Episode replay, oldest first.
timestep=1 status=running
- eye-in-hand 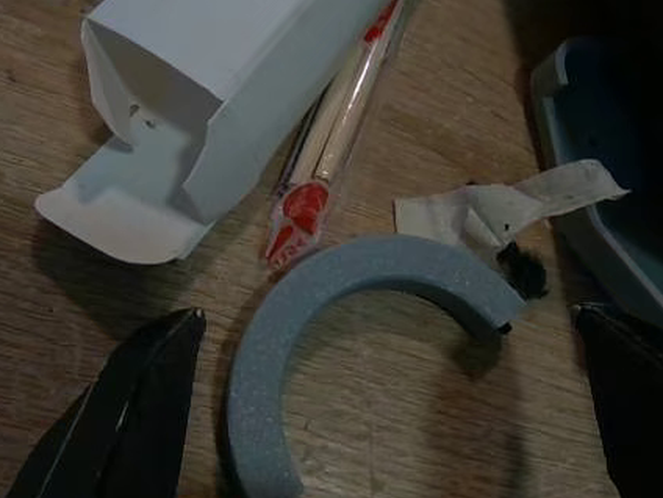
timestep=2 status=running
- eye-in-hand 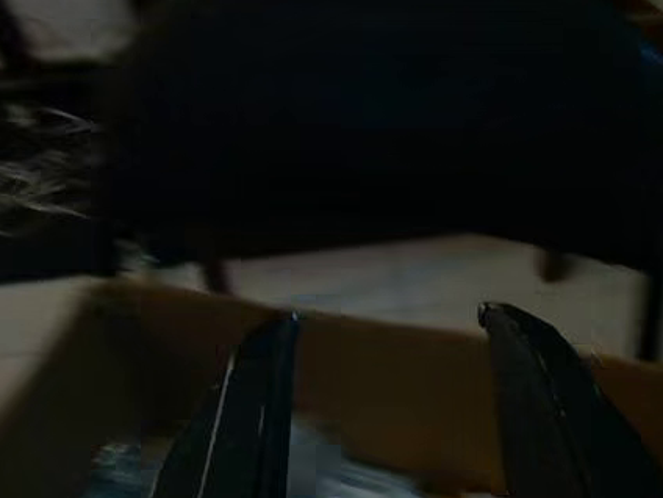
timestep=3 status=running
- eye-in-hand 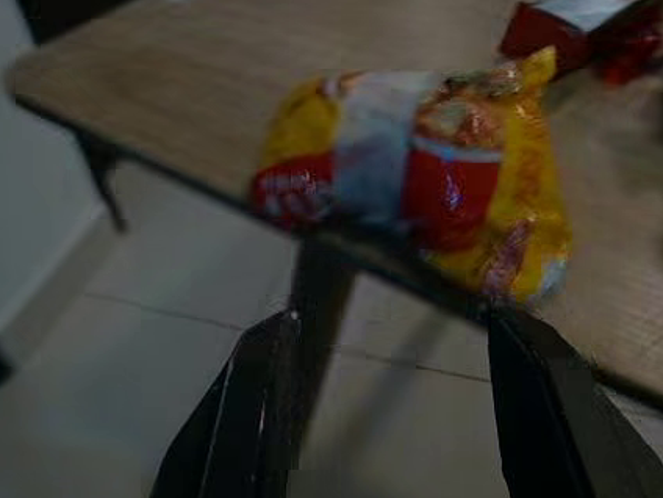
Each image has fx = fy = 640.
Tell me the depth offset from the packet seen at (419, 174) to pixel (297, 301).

Around 10.5 in

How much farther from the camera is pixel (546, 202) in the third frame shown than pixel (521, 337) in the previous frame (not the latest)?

3.7 in

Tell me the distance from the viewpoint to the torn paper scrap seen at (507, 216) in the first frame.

Around 5.5 in

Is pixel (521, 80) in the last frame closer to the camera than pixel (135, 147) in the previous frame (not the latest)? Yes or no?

Yes

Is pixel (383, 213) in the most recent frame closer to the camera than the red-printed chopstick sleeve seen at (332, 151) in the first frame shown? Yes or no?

No

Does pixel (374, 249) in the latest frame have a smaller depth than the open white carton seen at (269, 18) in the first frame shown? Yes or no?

No

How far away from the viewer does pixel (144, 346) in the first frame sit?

Around 3.5 in

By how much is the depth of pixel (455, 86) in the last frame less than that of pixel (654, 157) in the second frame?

8.1 in

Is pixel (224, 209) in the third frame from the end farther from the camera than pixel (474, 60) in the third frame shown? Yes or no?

No

